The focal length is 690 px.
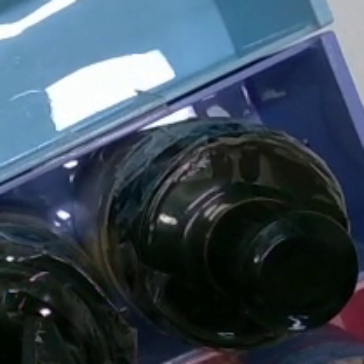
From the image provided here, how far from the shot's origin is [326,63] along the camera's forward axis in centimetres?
21.8

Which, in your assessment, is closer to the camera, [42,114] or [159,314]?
[159,314]

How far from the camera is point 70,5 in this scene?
0.269 metres

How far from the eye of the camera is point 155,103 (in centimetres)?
20.9

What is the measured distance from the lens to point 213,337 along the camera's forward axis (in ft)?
0.574

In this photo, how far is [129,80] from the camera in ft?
0.903

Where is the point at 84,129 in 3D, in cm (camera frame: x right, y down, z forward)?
(-3.8, -2.1, 27.3)

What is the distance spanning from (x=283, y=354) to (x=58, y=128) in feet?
0.396

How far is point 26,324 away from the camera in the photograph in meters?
0.131

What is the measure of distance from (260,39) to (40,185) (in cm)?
9.7

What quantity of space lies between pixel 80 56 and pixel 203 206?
0.429 ft

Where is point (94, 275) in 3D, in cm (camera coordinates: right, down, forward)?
(-2.1, 2.3, 16.6)

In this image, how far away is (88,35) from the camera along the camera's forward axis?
271mm

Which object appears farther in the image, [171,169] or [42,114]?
[42,114]

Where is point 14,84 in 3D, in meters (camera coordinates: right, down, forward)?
(-0.065, -0.039, 0.266)

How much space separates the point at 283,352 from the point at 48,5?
154mm

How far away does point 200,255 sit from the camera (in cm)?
15.4

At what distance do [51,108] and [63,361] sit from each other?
0.173m

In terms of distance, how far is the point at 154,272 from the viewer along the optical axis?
0.166 metres

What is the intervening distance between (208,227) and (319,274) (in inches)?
1.00
